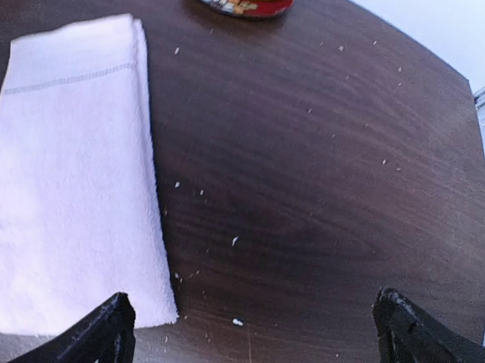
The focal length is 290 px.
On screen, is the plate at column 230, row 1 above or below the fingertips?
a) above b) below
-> a
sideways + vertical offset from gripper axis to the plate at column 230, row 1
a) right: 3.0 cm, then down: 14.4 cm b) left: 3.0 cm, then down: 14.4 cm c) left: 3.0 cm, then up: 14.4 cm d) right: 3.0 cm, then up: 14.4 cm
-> c
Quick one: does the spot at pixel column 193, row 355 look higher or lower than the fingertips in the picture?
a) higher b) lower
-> b
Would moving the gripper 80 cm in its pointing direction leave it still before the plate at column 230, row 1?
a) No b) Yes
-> a
